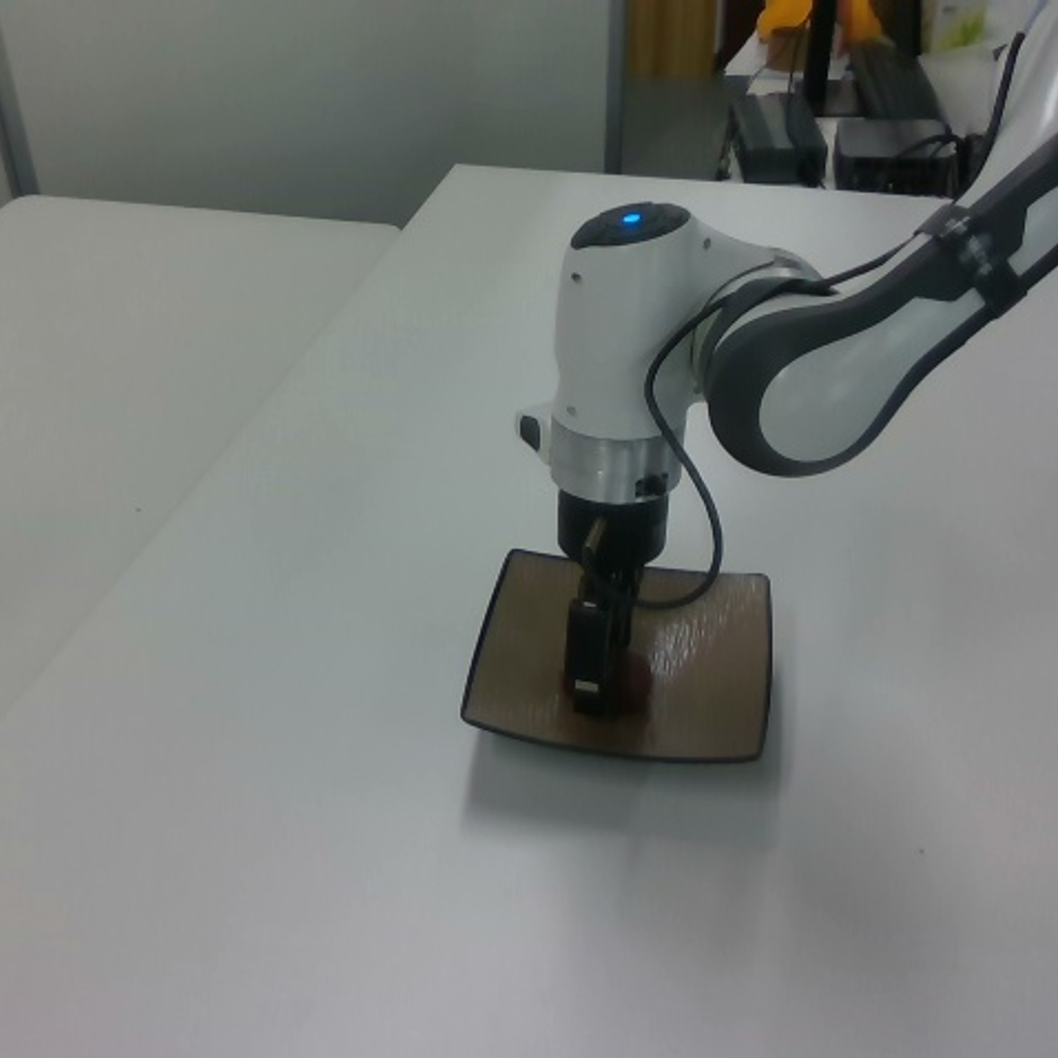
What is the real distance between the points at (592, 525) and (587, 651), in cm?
8.5
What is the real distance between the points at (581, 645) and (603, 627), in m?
0.02
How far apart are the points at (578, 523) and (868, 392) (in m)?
0.22
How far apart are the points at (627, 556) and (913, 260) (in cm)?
26.5
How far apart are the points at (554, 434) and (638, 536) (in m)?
0.09
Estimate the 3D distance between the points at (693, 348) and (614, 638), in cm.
21.0
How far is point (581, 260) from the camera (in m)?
0.81
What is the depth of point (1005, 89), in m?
0.76
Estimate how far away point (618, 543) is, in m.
0.89
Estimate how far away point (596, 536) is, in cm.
89.7
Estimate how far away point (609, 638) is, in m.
0.93
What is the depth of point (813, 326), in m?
0.74
